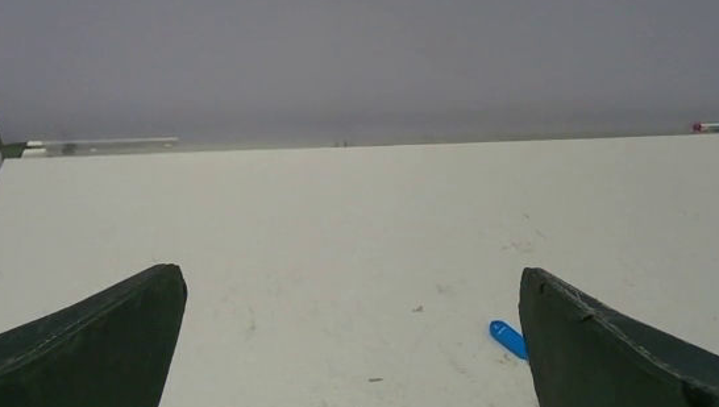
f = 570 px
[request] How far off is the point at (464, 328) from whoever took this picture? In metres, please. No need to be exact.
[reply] 0.55 m
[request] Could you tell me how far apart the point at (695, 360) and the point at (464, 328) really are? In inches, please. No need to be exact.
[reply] 19 in
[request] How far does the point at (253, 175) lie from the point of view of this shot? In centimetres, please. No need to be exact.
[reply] 71 cm
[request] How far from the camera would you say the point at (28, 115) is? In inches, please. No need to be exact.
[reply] 28 in
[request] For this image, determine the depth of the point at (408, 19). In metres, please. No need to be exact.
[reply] 0.71 m
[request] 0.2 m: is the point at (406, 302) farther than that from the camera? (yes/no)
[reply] yes
